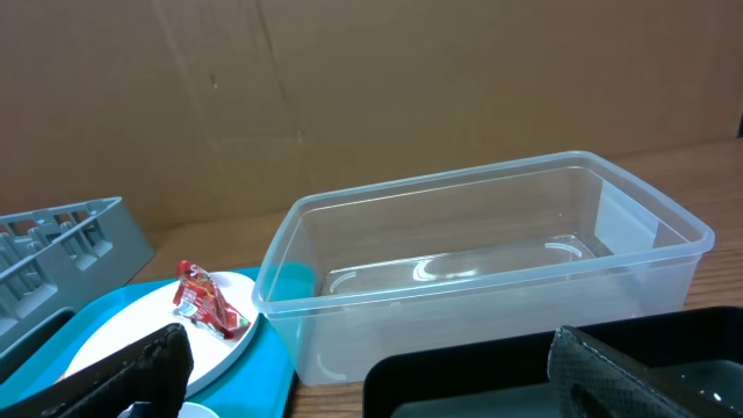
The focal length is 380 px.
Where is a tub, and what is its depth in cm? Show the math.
Pixel: (488, 279)
Edge pixels: (256, 305), (686, 210)
Apparent span = sqrt((686 - 256)^2 + (305 - 210)^2) = 440 px
Actual span: about 31.1 cm
Depth = focal length * actual span / apparent span = 380 * 31.1 / 440 = 26.9 cm
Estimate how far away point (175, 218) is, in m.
0.678
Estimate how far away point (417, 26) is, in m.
0.520
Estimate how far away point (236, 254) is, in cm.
55.0
